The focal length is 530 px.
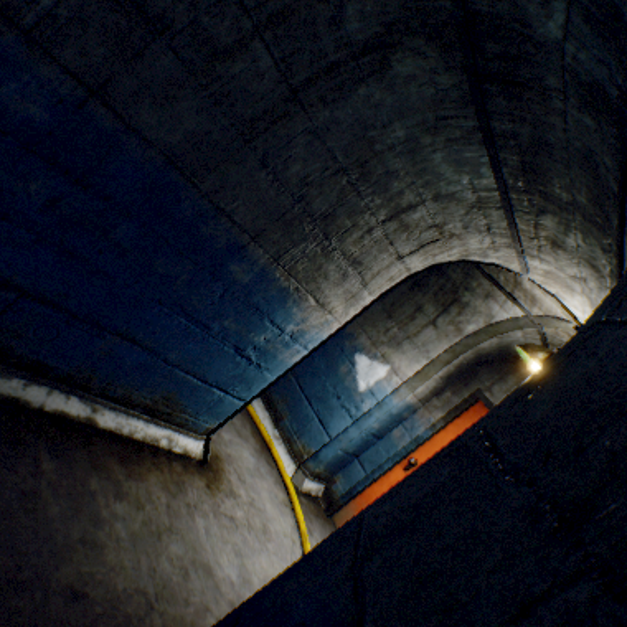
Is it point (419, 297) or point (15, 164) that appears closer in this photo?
point (15, 164)

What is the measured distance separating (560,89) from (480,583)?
6.76 feet

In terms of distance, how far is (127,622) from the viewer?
2751mm

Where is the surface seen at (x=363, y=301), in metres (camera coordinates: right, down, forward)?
(0.38, -0.12, 4.13)

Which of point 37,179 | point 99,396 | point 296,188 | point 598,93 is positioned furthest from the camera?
point 99,396

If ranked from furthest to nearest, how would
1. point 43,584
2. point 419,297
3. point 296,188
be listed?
point 419,297, point 296,188, point 43,584

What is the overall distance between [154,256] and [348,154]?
4.04ft

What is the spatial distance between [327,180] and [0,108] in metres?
1.75

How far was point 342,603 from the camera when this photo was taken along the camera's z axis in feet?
3.12

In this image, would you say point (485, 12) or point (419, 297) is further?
point (419, 297)

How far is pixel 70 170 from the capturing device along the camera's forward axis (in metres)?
2.14

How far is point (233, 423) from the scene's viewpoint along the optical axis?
5606 mm

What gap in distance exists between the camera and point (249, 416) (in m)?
6.17

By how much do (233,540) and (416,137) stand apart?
314cm

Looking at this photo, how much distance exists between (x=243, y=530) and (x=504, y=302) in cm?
317

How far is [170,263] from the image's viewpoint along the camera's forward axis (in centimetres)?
290

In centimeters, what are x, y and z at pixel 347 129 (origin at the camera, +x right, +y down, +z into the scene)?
(18, -101, 278)

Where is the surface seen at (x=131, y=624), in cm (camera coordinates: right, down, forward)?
(-90, 150, 276)

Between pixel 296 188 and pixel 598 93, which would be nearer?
pixel 598 93

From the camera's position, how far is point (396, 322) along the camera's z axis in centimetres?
610

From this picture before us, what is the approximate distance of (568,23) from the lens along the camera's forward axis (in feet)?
5.92

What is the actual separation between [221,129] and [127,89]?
528 millimetres

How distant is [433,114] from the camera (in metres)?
2.75
